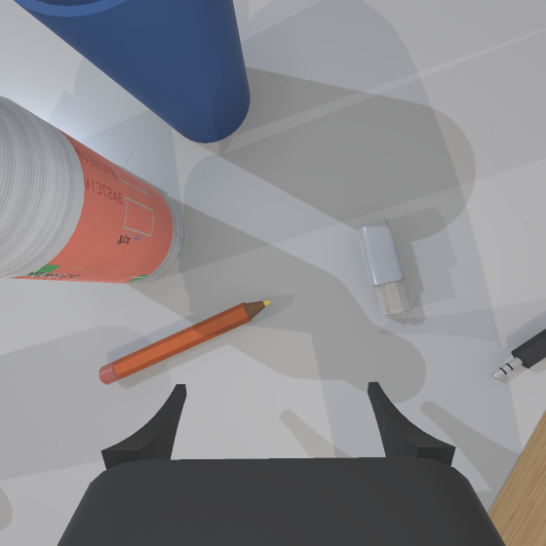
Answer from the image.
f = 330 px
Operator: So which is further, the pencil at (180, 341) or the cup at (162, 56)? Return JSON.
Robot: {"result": "pencil"}
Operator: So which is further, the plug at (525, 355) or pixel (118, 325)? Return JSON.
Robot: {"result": "pixel (118, 325)"}
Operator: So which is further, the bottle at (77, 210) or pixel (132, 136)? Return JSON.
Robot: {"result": "pixel (132, 136)"}
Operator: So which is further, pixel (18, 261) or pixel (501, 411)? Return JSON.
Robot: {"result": "pixel (501, 411)"}
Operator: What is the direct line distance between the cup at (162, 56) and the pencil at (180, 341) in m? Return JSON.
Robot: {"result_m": 0.125}
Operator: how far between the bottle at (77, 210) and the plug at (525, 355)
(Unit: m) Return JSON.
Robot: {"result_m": 0.190}
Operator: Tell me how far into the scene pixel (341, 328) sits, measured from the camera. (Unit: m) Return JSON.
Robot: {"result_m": 0.171}
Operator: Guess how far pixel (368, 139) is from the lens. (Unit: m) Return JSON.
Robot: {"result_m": 0.174}
